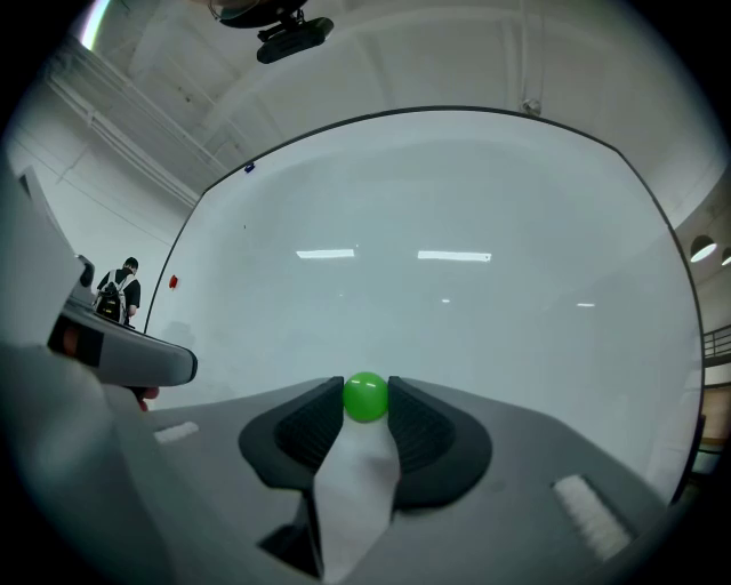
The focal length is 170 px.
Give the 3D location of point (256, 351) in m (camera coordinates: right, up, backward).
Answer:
(-0.098, -0.055, -0.136)

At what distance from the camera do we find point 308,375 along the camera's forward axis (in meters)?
0.12

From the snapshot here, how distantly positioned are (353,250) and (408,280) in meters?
0.05

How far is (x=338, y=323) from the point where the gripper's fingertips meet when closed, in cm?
3.6

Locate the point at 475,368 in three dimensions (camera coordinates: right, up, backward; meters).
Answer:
(0.069, -0.049, -0.092)

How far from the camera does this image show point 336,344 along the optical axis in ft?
0.40

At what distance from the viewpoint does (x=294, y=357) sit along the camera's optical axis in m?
0.12

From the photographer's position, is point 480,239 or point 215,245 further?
point 215,245

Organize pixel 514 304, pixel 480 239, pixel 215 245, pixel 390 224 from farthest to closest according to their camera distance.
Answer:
pixel 215 245, pixel 390 224, pixel 480 239, pixel 514 304

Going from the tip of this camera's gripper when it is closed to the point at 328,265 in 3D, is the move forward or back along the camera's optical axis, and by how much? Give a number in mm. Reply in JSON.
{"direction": "forward", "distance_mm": 39}

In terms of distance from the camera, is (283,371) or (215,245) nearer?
(283,371)

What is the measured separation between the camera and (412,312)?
0.375 feet

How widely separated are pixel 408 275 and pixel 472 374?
0.259 feet

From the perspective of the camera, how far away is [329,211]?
0.17 m

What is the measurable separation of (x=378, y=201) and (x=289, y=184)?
0.499ft

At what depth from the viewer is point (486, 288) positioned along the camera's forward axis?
0.347 feet

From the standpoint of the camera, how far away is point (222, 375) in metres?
0.14

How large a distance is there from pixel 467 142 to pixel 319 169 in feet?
0.66

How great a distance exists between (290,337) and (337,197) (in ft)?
0.49

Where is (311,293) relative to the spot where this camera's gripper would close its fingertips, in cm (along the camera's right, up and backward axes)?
(-3.8, 5.1, -3.4)

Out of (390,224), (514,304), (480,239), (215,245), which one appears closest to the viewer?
(514,304)

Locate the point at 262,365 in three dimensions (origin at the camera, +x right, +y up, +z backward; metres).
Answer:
(-0.090, -0.065, -0.130)

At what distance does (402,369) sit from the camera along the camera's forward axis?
0.10 metres

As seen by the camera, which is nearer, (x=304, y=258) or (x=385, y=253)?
(x=385, y=253)

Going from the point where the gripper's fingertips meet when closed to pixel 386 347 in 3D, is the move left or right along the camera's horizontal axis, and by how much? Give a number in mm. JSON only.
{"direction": "right", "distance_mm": 21}

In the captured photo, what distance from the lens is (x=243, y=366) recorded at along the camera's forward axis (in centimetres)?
13.4

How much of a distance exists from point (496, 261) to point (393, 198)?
0.11 meters
